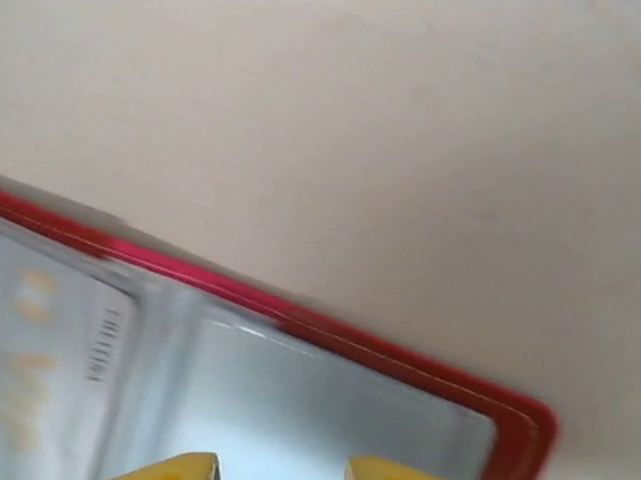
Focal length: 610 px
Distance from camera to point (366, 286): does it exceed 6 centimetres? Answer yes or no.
yes

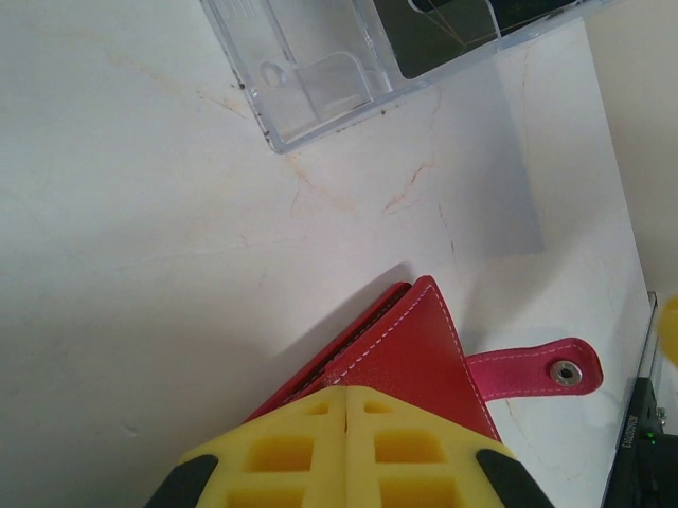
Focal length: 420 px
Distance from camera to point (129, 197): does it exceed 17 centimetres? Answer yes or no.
no

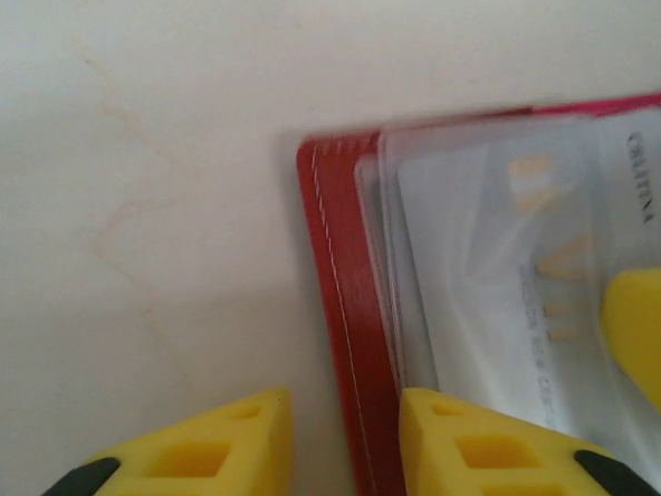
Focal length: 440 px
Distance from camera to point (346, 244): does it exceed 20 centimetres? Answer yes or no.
no

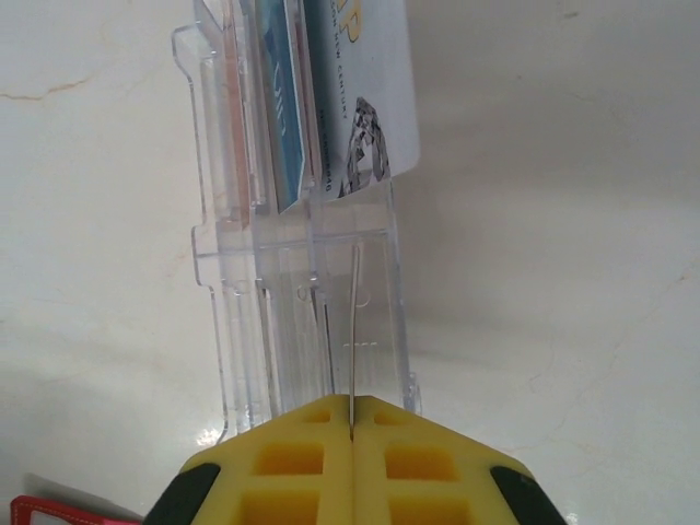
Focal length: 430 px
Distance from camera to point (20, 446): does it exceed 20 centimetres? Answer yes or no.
yes

